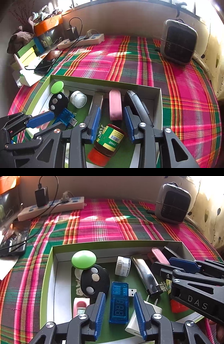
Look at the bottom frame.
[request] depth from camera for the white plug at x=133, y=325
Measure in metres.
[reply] 0.105 metres
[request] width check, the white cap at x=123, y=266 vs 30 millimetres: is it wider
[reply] nope
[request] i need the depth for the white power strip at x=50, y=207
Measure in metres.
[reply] 0.272 metres
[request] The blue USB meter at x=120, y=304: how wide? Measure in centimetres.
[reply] 2.2 centimetres
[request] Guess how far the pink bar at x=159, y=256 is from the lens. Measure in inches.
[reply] 6.9 inches
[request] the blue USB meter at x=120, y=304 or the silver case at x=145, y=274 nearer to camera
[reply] the blue USB meter
